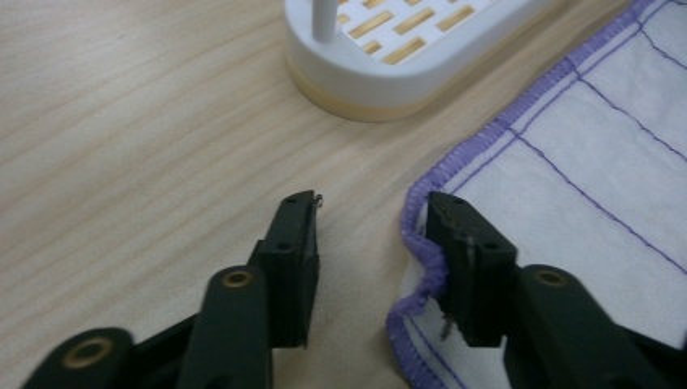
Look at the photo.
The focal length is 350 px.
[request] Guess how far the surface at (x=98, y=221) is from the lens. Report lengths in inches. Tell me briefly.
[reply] Measured from the camera, the surface at (x=98, y=221) is 4.3 inches away.
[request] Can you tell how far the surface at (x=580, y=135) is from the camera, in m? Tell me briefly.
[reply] The distance between the lens and the surface at (x=580, y=135) is 0.139 metres.
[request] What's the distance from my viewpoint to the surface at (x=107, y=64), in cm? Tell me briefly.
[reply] The camera is separated from the surface at (x=107, y=64) by 13.5 centimetres.
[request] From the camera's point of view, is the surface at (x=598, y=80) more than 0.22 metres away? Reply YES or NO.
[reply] NO
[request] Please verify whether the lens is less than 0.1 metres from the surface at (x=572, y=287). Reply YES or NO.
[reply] YES
